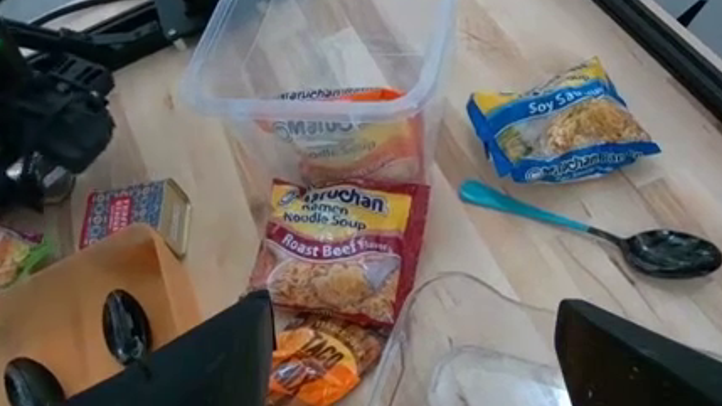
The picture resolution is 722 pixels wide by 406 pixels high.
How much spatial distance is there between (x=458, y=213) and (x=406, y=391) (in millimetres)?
157

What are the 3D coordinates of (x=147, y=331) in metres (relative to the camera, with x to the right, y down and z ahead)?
(-0.182, 0.109, 0.460)

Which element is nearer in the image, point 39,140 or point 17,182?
point 39,140

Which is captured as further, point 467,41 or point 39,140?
point 467,41

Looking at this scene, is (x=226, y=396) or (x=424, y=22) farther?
(x=424, y=22)

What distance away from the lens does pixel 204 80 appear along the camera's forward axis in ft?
1.362

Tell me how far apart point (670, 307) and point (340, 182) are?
269mm

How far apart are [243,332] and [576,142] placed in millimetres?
401

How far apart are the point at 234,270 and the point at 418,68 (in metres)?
0.276

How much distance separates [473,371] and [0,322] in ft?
1.302

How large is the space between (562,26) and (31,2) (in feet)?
8.673

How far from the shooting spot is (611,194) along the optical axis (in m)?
0.449

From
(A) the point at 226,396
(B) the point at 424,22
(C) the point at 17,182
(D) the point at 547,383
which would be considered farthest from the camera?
(B) the point at 424,22

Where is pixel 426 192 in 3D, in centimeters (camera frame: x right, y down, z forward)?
(5.4, -0.8, 45.3)

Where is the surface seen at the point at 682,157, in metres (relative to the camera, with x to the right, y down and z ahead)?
(0.268, -0.038, 0.452)

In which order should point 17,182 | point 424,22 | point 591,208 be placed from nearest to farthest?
point 591,208 < point 17,182 < point 424,22

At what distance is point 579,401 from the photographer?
9.3 centimetres

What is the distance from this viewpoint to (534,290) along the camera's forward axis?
422 millimetres

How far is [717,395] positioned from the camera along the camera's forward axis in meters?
0.064

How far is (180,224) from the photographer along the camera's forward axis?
51.3 cm

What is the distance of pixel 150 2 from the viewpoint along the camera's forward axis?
27.57 inches

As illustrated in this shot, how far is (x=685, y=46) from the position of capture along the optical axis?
19.45 inches

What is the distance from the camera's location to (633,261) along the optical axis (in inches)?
16.16
